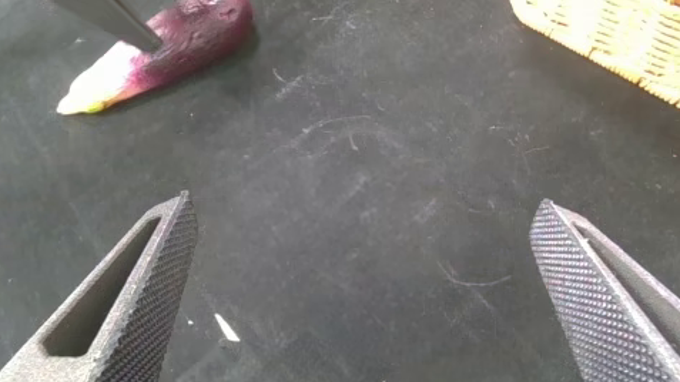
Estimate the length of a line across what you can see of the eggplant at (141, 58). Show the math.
Actual size ≈ 15.9 cm
Edge pixels: (64, 97), (249, 5)
Size in pixels = sqrt((249 - 64)^2 + (97 - 5)^2) = 207 px
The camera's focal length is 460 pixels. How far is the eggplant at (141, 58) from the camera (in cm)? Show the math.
Depth = focal length * actual size / size in pixels = 460 * 15.9 / 207 = 35.3 cm
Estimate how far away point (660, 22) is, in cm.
22.1
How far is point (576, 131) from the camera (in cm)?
25.9
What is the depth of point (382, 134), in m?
0.29
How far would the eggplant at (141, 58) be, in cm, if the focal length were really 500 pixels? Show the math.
Depth = focal length * actual size / size in pixels = 500 * 15.9 / 207 = 38.4 cm
